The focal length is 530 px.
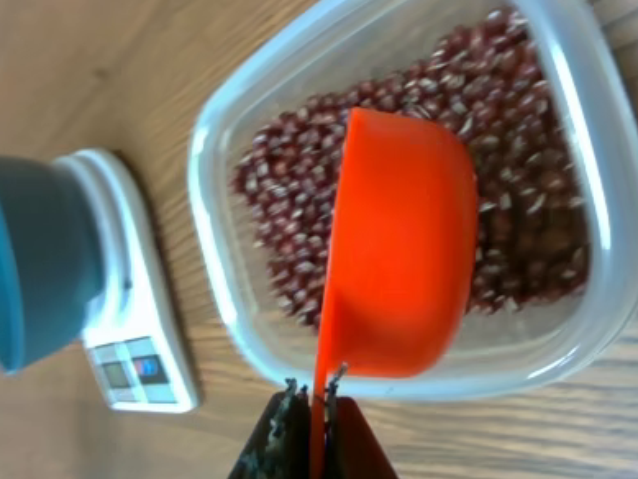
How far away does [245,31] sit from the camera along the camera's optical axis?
0.973 feet

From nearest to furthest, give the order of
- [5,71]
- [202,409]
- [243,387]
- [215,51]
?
1. [215,51]
2. [243,387]
3. [202,409]
4. [5,71]

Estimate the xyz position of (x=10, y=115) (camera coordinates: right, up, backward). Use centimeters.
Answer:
(-37.2, 14.9, -63.9)

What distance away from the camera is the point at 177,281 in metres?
0.399

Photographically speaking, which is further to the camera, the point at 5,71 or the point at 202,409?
the point at 5,71

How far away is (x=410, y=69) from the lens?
0.173 m

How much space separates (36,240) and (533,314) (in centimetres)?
30.9

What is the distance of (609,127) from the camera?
10.6 centimetres

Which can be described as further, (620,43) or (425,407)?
(425,407)

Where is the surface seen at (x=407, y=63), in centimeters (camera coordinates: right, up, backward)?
(2.9, 5.7, -17.1)

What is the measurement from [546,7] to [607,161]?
1.35 inches

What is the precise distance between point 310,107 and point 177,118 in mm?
193

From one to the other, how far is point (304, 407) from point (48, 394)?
2.425ft

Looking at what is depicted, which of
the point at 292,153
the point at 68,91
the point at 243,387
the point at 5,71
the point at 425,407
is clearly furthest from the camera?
the point at 5,71

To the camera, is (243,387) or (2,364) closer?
(243,387)

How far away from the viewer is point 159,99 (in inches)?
14.75

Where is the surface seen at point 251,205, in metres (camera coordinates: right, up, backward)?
(-0.028, 0.014, -0.222)

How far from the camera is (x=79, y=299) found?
0.377m

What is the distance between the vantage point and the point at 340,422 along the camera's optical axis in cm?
8.0

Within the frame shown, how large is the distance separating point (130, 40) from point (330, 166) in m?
0.270

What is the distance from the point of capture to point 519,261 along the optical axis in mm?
165

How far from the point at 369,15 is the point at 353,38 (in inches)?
0.47

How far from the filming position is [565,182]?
0.493ft
